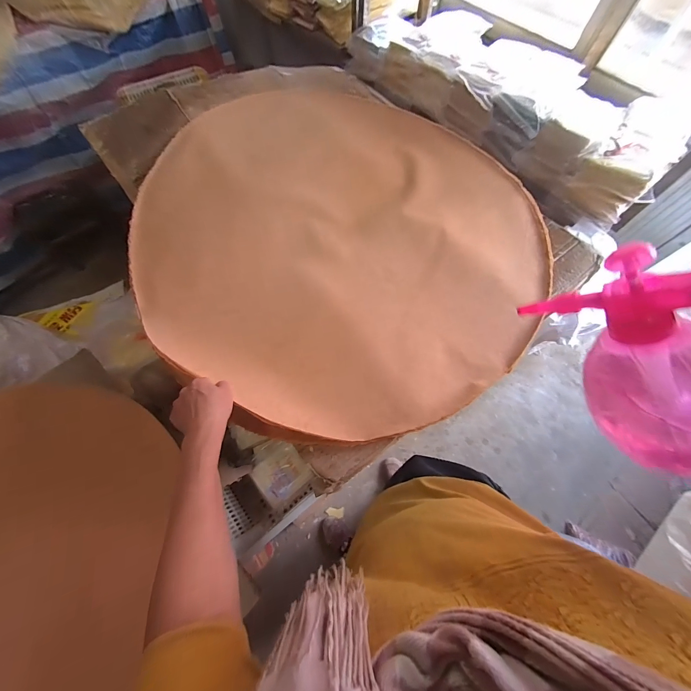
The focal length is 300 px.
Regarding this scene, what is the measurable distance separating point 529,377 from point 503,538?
1409 mm

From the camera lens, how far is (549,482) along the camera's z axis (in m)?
1.25

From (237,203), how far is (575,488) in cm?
161.5

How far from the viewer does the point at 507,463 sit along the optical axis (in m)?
1.29

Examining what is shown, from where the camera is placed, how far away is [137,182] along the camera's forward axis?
2.118 feet

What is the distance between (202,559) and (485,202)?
80.3 centimetres

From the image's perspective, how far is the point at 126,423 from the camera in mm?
807

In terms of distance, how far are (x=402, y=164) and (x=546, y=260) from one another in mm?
394

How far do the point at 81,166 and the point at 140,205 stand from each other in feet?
4.59

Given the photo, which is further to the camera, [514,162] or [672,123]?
[672,123]

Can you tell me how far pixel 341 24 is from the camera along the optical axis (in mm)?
1140

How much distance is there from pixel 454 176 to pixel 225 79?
2.072 ft

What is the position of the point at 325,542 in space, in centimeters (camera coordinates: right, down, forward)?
(-7.8, 76.9, 115.6)

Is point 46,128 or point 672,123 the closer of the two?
point 672,123

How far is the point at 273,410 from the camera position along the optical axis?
475mm

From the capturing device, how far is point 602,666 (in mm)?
117

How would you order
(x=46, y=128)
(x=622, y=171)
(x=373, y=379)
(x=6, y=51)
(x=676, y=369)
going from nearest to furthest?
(x=676, y=369), (x=373, y=379), (x=622, y=171), (x=6, y=51), (x=46, y=128)

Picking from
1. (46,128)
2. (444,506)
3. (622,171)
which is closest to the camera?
(444,506)

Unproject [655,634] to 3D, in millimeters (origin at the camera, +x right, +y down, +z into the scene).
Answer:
(186, 173, 177)

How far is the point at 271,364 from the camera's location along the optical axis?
20.86 inches

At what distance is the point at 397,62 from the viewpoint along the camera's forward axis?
3.456 feet

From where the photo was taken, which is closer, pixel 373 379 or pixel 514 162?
pixel 373 379

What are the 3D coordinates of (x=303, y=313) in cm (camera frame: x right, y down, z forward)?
(-8.2, -6.2, 58.2)
